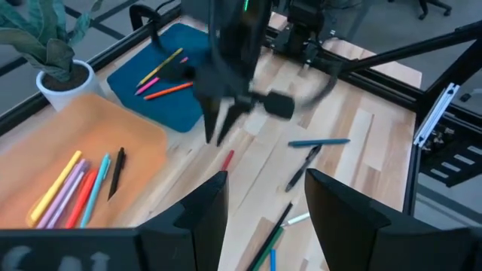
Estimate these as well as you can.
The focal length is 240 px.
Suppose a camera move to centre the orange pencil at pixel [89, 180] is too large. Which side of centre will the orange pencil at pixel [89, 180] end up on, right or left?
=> right
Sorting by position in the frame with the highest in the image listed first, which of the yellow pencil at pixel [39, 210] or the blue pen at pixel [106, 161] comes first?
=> the blue pen
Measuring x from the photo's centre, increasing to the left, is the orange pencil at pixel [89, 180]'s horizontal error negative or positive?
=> positive
